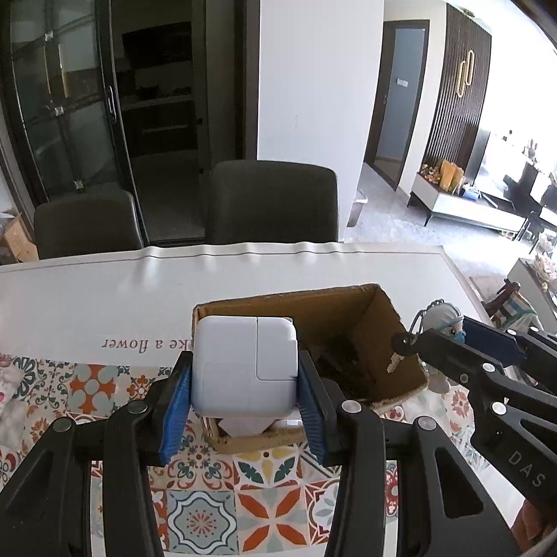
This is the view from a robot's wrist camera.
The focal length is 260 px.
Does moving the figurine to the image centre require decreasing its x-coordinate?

yes

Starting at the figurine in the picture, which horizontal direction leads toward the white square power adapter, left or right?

left

